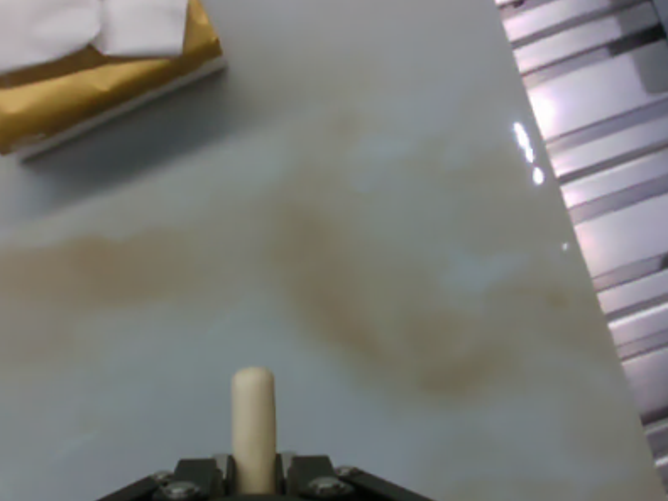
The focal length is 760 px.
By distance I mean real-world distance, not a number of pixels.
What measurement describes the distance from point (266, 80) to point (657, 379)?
26.7 centimetres

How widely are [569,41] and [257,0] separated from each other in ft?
0.56

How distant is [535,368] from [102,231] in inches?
9.85

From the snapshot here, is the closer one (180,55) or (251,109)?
(180,55)

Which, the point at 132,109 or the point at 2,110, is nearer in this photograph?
the point at 2,110

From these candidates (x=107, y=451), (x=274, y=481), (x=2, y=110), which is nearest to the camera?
(x=274, y=481)

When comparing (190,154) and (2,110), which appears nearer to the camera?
(2,110)

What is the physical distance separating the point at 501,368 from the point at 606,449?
0.228 feet

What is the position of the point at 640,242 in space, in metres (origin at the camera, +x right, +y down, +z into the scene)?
(0.164, -0.004, 0.431)

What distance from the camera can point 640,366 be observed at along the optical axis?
1.410ft

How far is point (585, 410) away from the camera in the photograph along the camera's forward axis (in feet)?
1.40

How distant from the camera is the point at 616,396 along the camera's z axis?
426 millimetres

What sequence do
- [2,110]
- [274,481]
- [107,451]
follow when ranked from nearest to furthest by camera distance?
[274,481] < [2,110] < [107,451]

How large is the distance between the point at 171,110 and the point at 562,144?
0.22m

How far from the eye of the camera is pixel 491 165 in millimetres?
426

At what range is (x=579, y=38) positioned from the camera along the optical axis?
430mm

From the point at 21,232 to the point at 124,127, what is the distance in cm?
8.4

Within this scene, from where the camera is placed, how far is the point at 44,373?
0.42 m

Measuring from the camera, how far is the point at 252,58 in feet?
1.39

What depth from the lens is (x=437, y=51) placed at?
0.43 m

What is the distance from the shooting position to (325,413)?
0.42 m

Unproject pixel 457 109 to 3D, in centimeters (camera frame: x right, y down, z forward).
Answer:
(6.7, -7.7, 42.6)

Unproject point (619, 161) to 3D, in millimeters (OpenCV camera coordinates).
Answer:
(154, -48, 431)
